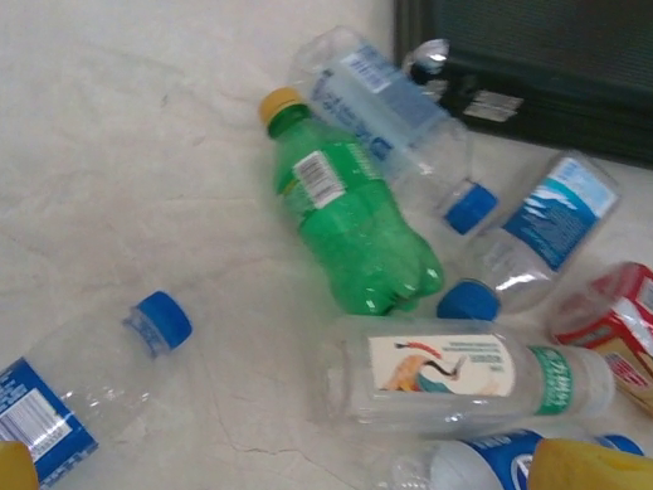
For the white-labelled bottle at (425, 377), the width is 58 mm.
Seen from the camera, the white-labelled bottle at (425, 377) lies at a depth of 235 mm.
Of the black case at (563, 62) and the blue label at (14, 408), the more remote from the camera is the black case.
